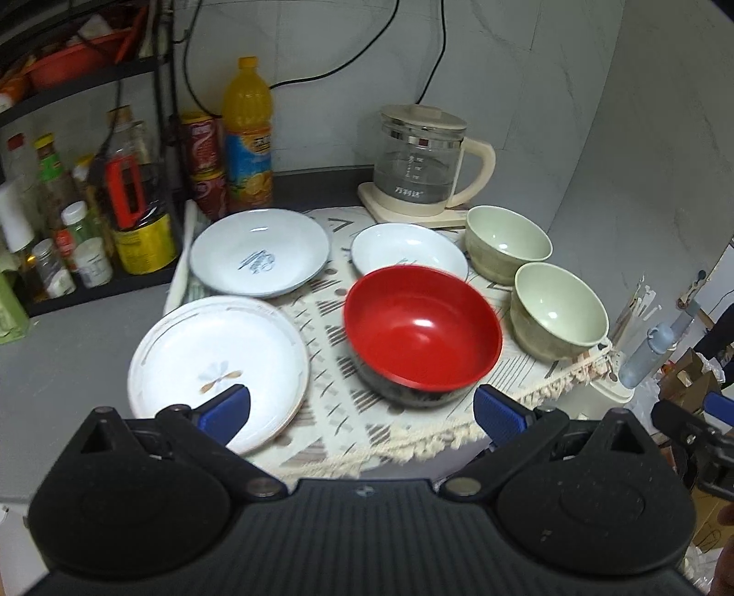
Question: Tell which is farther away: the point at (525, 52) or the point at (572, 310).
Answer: The point at (525, 52).

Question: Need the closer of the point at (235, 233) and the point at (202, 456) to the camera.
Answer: The point at (202, 456).

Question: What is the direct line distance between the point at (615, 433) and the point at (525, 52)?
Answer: 85.9 centimetres.

